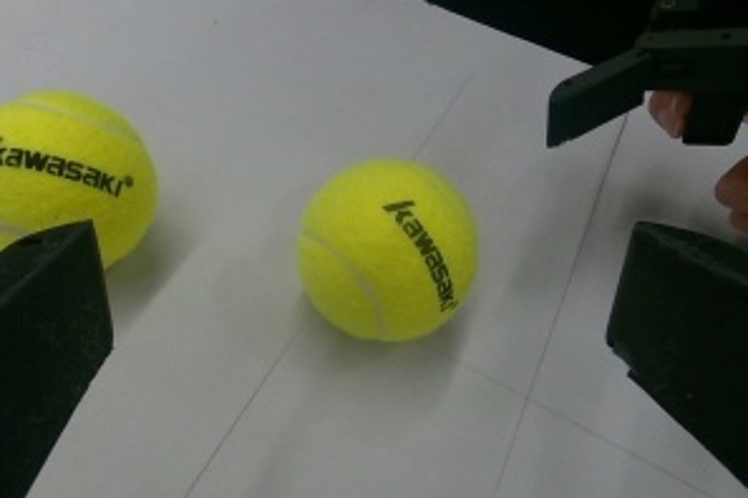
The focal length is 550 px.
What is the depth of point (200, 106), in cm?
28.8
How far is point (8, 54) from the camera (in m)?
0.292
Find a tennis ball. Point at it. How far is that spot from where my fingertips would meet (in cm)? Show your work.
Where the fingertips would meet: at (348, 268), depth ~ 10.8 cm
Tennis ball: at (389, 230), depth ~ 17.4 cm
Forward = object depth - fingertip depth = 17.4 - 10.8 = 6.6 cm
Right of the fingertips ~ 1.6 cm
Down from the fingertips ~ -1.5 cm
Straight-line distance = sqrt(forward**2 + right**2 + down**2) = sqrt(6.6**2 + 1.6**2 + (-1.5)**2) = 7.0 cm
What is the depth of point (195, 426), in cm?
19.3
